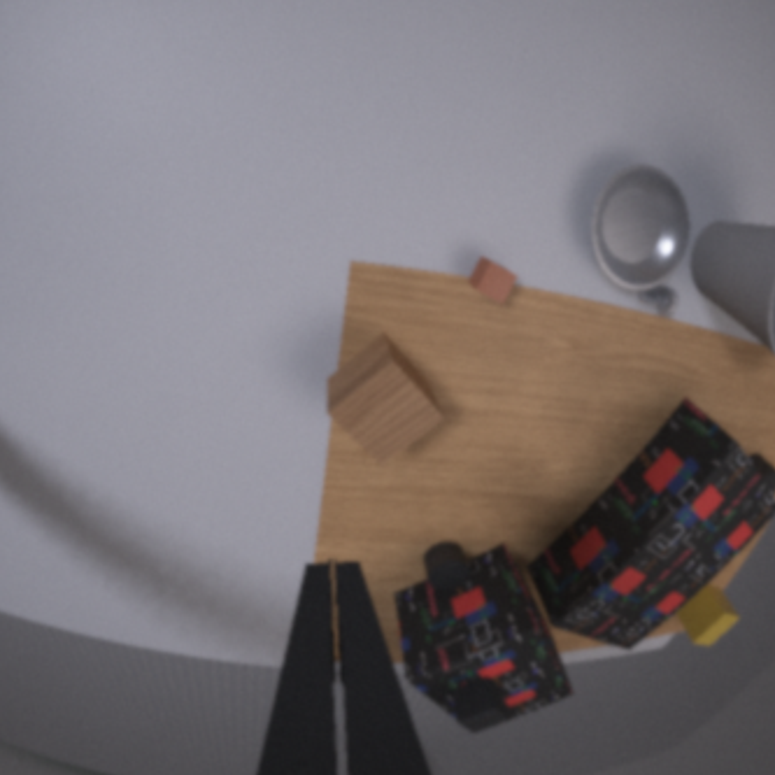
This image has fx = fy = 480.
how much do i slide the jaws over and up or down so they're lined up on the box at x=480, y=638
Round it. You'd go 0.11 m to the right and 0.20 m down.
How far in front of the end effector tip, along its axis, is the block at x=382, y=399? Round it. 0.14 m ahead.
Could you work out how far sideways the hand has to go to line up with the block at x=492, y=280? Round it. 0.09 m to the right, more or less.
